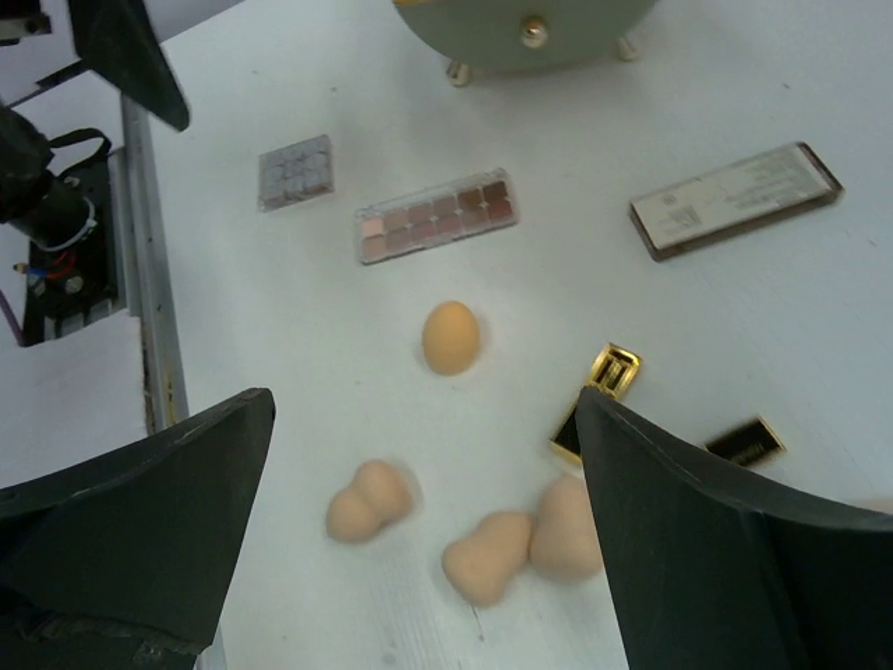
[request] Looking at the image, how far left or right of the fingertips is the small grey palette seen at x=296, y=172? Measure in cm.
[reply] left: 13.5 centimeters
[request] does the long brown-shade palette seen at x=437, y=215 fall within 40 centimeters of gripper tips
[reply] yes
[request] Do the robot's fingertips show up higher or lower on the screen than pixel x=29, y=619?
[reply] higher
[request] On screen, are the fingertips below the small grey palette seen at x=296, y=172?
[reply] yes
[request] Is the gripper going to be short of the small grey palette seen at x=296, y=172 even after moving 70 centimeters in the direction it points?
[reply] no
